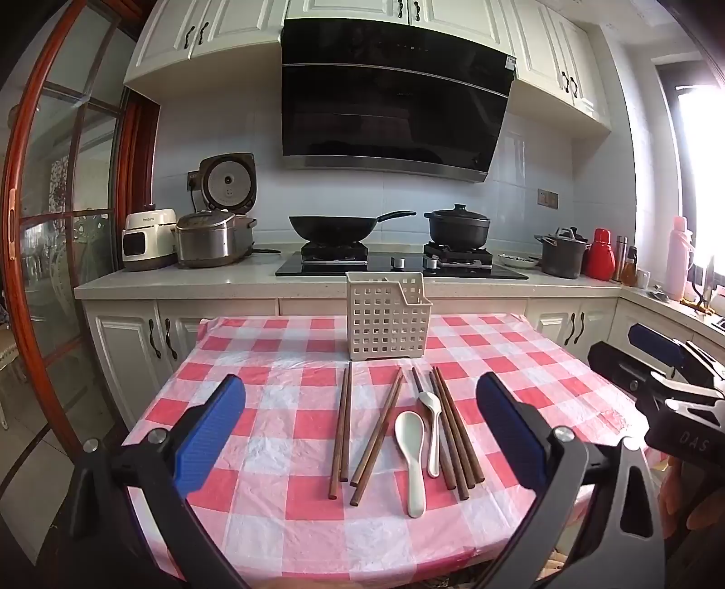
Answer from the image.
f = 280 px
Relative to the white perforated utensil basket at pixel column 389, row 307, the red bottle is on the right in the image.
camera-frame move from the red bottle at pixel column 600, row 263 to the slanted black range hood at pixel column 374, row 94: 1043 mm left, 594 mm up and 81 mm back
Compared with the rice cooker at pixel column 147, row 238, the red bottle sits to the right in the photo.
toward the white perforated utensil basket at pixel column 389, row 307, the camera-relative depth direction for the wok: closer
